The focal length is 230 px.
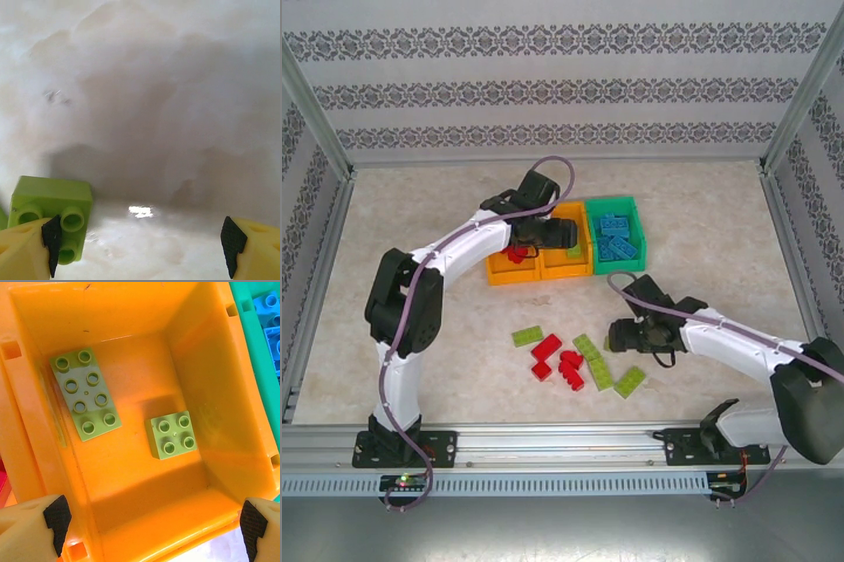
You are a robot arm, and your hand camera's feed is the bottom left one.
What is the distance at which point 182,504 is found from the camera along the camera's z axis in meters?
0.186

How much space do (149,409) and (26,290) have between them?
0.114 meters

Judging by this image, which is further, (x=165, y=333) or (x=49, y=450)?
(x=165, y=333)

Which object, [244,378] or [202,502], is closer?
[244,378]

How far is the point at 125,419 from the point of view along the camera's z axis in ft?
0.603

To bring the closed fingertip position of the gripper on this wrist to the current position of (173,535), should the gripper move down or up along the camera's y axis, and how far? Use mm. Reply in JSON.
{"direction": "down", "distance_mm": 39}

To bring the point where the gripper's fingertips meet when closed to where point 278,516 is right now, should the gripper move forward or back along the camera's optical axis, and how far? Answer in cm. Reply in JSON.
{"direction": "back", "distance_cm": 2.3}

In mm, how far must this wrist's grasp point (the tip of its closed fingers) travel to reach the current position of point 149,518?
97

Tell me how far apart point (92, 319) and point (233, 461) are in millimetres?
130

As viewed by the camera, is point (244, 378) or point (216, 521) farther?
point (216, 521)

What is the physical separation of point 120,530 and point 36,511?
0.113 metres

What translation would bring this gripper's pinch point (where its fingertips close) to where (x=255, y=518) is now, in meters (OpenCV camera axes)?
(0.036, 0.000, -0.014)

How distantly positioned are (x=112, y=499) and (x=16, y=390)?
0.113 meters

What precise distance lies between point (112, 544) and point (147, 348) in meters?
0.151

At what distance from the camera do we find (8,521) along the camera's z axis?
73mm

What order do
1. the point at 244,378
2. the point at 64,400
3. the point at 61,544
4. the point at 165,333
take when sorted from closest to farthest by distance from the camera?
1. the point at 61,544
2. the point at 244,378
3. the point at 64,400
4. the point at 165,333

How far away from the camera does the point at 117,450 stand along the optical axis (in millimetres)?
181

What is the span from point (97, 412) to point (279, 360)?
0.139m

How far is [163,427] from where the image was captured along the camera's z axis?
0.558 feet

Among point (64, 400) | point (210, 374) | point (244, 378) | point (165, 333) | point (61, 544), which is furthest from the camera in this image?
point (165, 333)

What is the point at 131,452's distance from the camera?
0.602 ft

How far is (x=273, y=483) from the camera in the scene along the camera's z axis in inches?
4.99

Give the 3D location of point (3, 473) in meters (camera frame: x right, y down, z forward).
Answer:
(-0.078, 0.030, 0.134)

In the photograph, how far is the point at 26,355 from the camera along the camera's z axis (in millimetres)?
98

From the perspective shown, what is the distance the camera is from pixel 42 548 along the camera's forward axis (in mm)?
77

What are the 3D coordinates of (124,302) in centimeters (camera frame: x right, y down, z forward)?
(-0.9, -6.9, 13.3)

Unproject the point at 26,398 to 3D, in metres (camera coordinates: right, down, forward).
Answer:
(-0.047, -0.010, 0.097)
